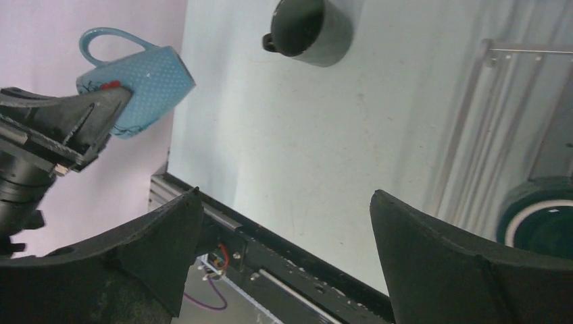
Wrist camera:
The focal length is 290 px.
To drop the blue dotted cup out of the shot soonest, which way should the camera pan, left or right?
right

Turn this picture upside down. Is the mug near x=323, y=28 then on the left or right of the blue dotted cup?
left

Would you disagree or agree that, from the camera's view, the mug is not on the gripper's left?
agree

